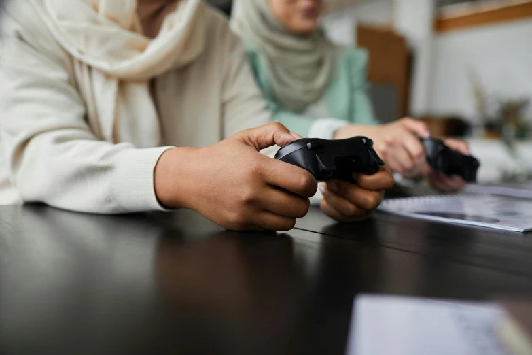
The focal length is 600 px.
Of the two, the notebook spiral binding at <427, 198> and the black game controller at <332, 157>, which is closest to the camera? The black game controller.
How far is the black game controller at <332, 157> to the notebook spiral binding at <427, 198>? 0.40 meters.
